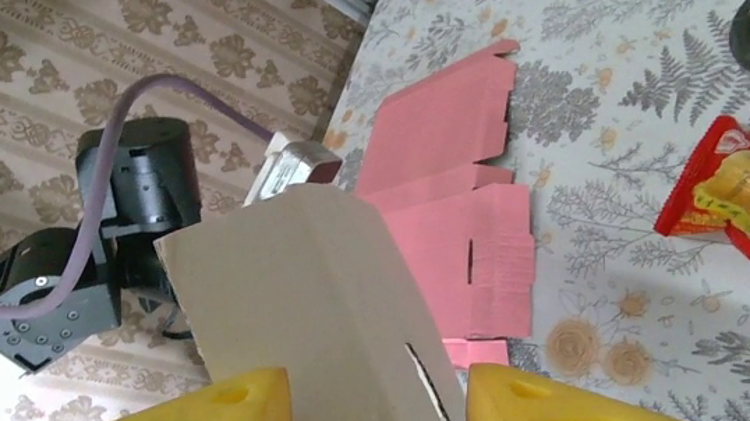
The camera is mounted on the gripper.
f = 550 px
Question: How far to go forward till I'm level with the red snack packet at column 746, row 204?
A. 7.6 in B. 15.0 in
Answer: A.

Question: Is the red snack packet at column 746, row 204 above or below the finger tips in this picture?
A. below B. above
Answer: B.

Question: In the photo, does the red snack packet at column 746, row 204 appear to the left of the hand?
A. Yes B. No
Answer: B.

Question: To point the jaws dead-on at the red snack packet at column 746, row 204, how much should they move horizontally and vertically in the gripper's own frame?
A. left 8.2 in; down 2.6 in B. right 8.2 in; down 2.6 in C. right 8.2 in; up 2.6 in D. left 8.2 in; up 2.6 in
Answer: B.

